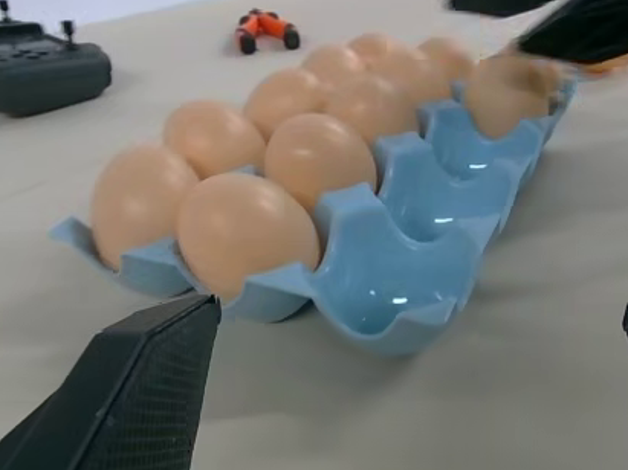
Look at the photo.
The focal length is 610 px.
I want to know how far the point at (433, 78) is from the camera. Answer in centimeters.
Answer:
Estimated at 29.2 cm.
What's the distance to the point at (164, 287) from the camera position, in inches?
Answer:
Looks like 8.5 in.
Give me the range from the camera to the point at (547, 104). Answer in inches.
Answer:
About 11.1 in from the camera.
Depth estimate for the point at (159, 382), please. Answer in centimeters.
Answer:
Maybe 7.7 cm.
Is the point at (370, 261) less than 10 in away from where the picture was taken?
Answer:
yep
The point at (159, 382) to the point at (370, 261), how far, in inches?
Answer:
Around 5.0 in.
